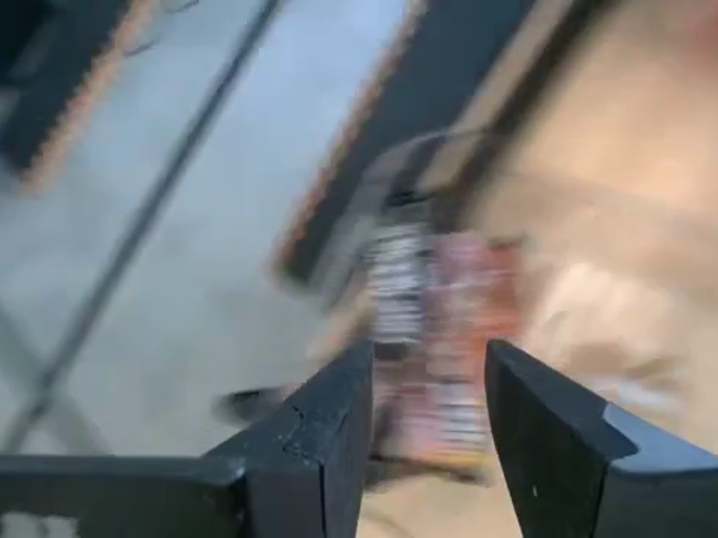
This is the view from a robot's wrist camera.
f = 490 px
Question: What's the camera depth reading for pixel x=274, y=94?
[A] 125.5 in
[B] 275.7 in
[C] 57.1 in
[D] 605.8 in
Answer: C

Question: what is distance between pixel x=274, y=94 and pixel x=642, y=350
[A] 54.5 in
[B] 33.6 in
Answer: A

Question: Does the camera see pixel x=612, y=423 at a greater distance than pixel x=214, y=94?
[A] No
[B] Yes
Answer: A

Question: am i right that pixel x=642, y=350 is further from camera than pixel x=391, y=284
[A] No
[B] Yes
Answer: B

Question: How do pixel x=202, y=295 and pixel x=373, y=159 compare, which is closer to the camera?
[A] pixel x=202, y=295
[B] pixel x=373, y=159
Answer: B

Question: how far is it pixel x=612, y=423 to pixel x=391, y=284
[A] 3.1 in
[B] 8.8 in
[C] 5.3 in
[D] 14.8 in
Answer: C

